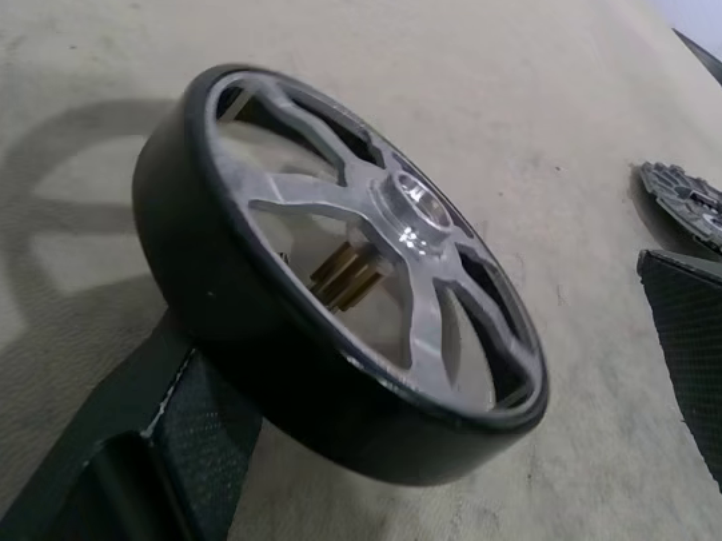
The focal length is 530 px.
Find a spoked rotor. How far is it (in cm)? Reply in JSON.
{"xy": [422, 307], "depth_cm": 8.4}
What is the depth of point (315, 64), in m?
0.170
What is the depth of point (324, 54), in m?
0.177
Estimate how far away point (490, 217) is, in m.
0.177
